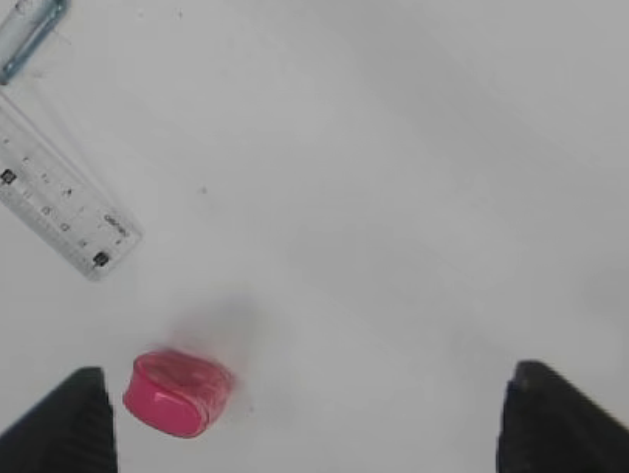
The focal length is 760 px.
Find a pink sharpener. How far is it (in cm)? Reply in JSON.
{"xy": [177, 391], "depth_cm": 29.6}
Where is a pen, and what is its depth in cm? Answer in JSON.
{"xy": [44, 3], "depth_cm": 30.0}
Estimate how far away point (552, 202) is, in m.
0.303
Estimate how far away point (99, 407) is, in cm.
10.9
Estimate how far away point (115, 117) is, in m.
0.314
